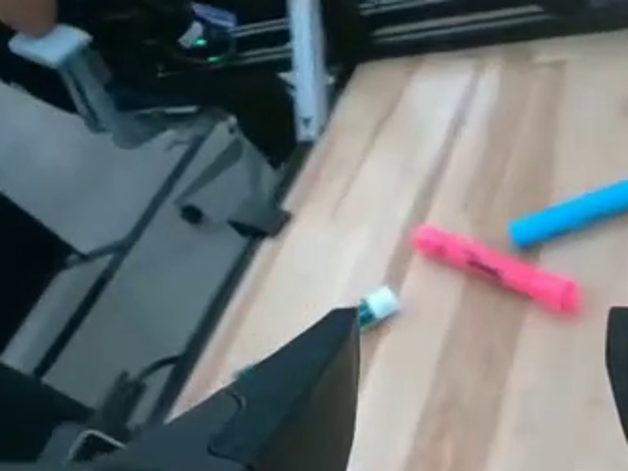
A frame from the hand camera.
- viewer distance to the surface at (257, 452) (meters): 0.06
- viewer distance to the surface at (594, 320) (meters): 0.33
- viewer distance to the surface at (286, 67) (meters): 0.66
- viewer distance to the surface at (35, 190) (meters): 2.73
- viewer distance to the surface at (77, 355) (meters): 1.98
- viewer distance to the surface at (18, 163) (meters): 2.90
